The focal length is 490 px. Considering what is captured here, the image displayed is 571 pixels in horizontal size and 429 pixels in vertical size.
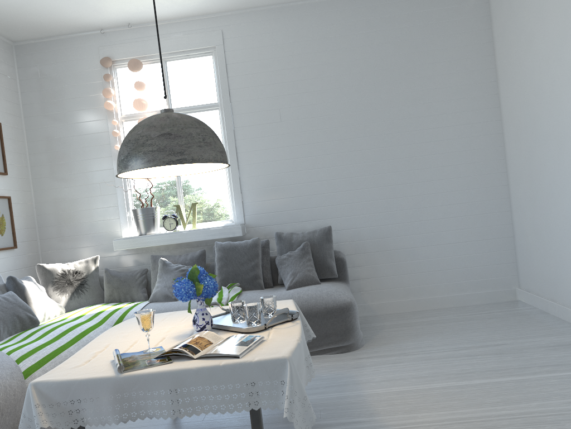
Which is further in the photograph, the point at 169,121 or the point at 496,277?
the point at 496,277

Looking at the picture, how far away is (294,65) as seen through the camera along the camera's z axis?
5.73 meters

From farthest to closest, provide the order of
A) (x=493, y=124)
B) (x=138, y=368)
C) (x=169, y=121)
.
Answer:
(x=493, y=124), (x=169, y=121), (x=138, y=368)

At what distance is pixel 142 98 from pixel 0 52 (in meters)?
1.68

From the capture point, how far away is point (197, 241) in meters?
5.56

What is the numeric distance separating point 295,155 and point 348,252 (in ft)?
4.24

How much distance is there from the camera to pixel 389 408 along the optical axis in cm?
311

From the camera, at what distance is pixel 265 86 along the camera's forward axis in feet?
18.9

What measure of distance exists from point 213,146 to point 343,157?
134 inches

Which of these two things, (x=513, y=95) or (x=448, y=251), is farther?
(x=448, y=251)

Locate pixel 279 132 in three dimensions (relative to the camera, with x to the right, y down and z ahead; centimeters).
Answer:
(-7, -106, 576)

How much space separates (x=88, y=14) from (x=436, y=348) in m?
4.92

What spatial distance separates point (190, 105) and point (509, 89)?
3573mm

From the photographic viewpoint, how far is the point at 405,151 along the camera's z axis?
5.68 meters

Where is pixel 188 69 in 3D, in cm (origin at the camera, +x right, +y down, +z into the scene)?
(-116, -182, 587)

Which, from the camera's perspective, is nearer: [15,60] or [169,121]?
[169,121]

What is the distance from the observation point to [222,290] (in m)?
4.95

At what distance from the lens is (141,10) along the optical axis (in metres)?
5.44

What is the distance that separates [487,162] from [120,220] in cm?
432

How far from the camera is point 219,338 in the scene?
241cm

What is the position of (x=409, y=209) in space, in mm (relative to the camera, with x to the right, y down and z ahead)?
(1425, -158, 5706)

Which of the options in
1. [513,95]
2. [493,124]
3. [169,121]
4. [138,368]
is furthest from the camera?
[493,124]

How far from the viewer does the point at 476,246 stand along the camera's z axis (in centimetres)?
567
